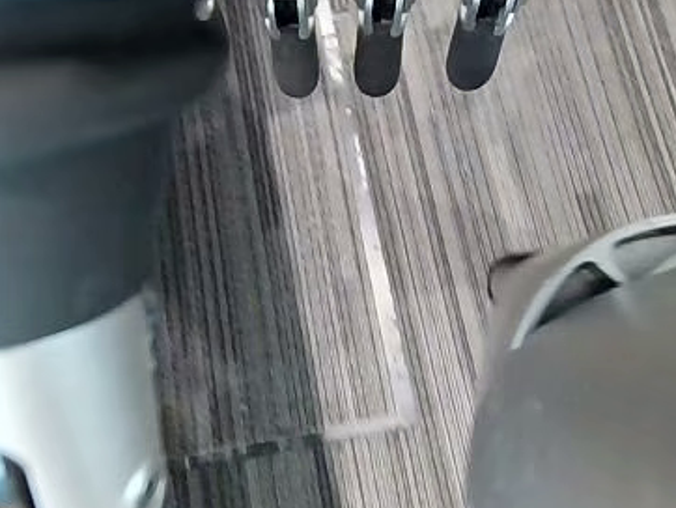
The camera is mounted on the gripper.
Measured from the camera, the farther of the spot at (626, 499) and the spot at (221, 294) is the spot at (221, 294).
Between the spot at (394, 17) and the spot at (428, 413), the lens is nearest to the spot at (394, 17).
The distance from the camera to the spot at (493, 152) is 23.4 inches.
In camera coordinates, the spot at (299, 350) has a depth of 23.6 inches.
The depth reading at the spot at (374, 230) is 24.0 inches.
